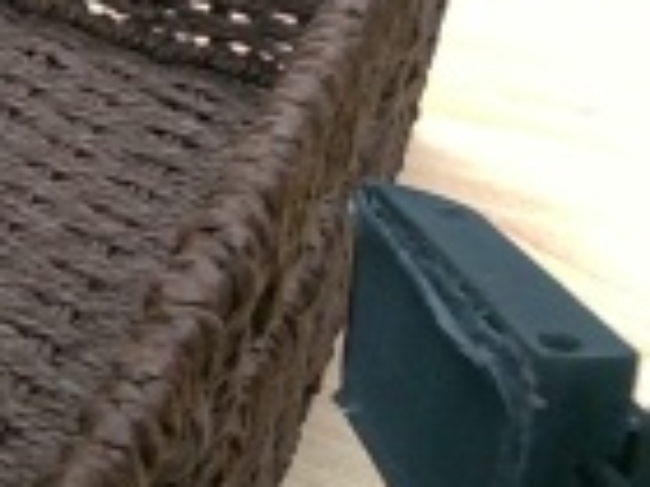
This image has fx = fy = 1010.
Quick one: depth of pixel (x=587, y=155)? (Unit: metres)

0.315 metres

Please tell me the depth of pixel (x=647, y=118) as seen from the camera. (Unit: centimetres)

33.1 centimetres

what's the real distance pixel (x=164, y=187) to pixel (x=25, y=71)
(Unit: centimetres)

6.1 centimetres

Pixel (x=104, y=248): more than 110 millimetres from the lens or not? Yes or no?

yes

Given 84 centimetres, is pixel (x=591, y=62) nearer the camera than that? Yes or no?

yes

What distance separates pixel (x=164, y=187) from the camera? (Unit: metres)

0.270 metres

